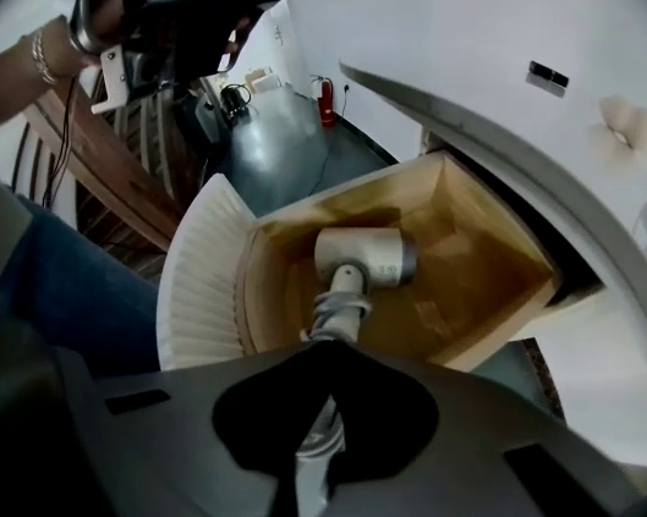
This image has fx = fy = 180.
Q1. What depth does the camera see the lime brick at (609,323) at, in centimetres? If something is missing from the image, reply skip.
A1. skip

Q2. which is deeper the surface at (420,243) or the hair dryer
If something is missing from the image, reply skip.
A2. the surface at (420,243)

